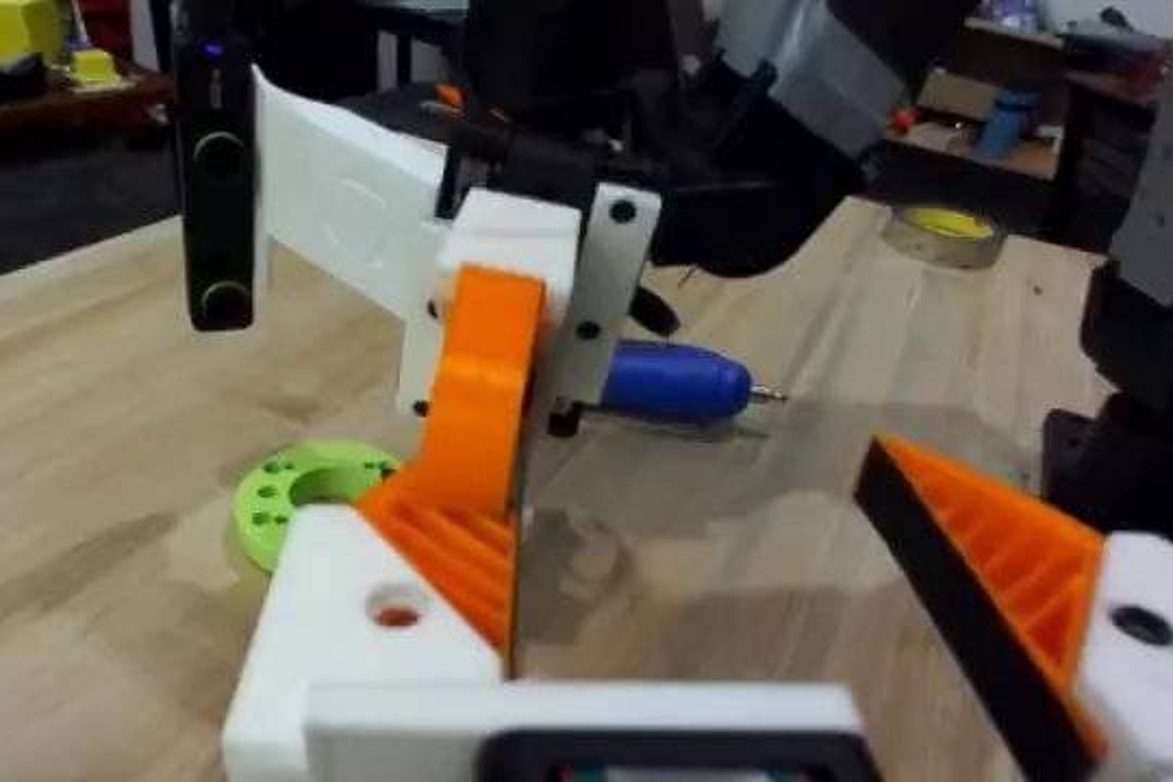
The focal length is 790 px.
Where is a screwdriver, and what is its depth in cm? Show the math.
Position in the image: (674, 383)
Edges: (690, 422), (702, 347)
Size in the image = √((702 - 690)² + (422 - 347)²) = 76 px
Real size ≈ 4.6 cm
Depth = focal length × real size / size in the image = 790 × 4.6 / 76 = 47.8 cm
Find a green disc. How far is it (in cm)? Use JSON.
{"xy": [313, 474], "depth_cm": 40.4}
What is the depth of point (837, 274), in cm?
71.2
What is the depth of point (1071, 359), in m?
0.609
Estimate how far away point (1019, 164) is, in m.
1.774
